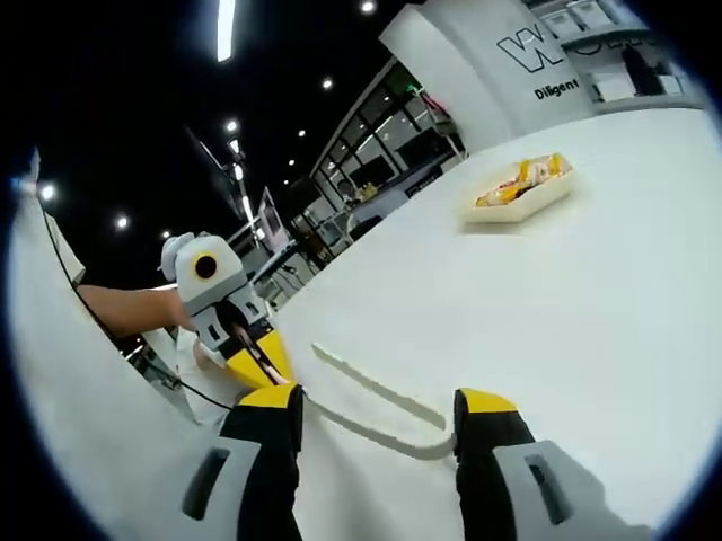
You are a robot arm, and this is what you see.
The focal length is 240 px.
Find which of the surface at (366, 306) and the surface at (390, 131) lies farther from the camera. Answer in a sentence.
Of the surface at (366, 306) and the surface at (390, 131), the one sitting further away is the surface at (390, 131).
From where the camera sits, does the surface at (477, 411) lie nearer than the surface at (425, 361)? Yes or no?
yes
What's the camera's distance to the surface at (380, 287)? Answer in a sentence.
Judging by eye, the surface at (380, 287) is 35.6 cm from the camera.
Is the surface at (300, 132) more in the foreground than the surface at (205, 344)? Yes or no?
no
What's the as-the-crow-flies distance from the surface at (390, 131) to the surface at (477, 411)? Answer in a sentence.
From the surface at (390, 131) to the surface at (477, 411) it is 454.9 cm.
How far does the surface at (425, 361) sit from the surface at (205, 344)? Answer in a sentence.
The distance from the surface at (205, 344) to the surface at (425, 361) is 19.4 cm.
